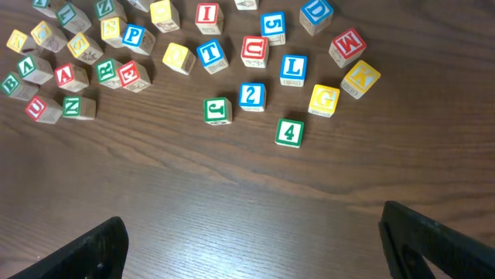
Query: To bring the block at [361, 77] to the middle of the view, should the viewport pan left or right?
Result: right
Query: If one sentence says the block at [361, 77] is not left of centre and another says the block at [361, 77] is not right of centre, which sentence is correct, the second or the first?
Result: the first
